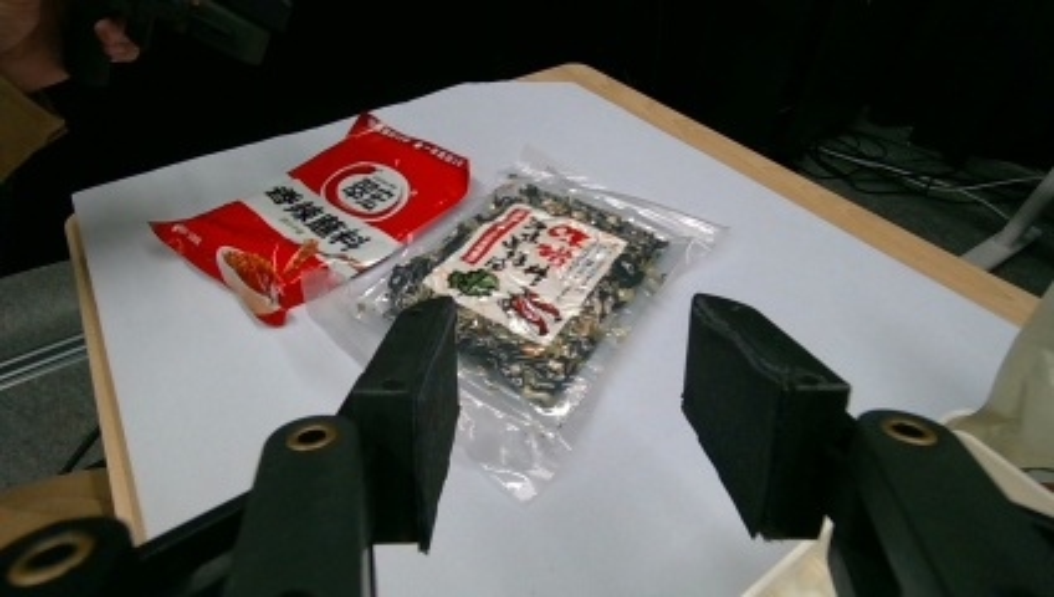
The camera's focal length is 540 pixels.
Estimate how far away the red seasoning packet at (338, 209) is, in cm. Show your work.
Physical size ≈ 21.4 cm
Edges: (212, 275), (451, 152)
Apparent size = √((451 - 212)² + (275 - 152)²) = 269 px
Depth = focal length · physical size / apparent size = 540 · 21.4 / 269 = 43.0 cm
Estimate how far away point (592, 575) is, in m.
0.251
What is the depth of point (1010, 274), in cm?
140.3
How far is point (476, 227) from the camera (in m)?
0.409
